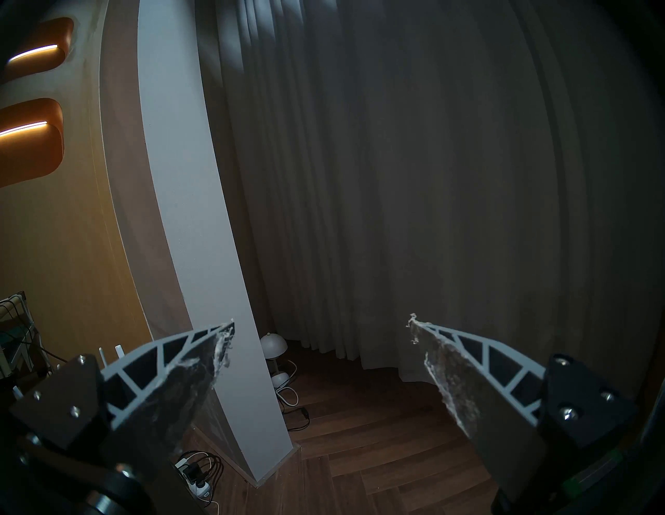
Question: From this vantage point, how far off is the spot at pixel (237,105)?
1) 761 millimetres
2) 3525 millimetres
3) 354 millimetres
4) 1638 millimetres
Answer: 4

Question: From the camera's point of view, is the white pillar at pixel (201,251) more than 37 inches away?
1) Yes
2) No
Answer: 2

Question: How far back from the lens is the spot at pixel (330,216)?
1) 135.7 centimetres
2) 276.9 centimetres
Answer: 1

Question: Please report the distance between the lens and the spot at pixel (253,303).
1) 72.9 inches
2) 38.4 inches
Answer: 1

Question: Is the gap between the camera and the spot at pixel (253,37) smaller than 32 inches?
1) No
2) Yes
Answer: 1

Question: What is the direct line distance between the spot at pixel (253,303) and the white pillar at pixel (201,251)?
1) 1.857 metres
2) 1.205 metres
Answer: 2

